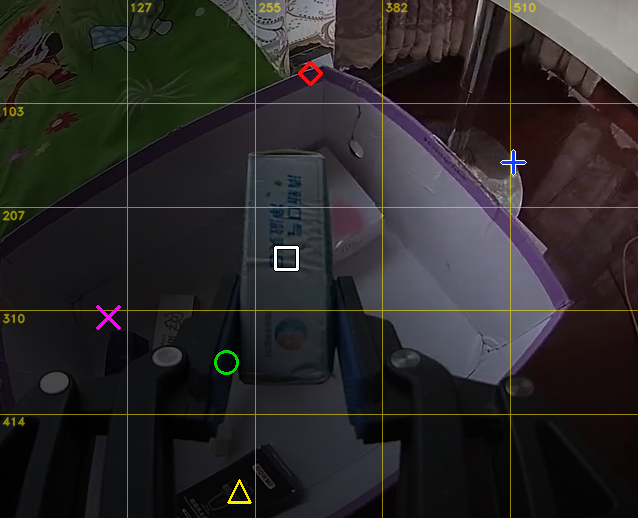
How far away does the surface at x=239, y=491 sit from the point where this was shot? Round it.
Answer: 21 centimetres
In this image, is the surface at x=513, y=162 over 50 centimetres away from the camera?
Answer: yep
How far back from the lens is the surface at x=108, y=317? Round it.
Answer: 30 centimetres
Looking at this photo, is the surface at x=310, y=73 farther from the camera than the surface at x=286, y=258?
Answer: yep
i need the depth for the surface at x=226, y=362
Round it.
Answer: 9 centimetres
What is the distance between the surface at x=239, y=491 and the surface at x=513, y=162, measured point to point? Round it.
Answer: 104 centimetres
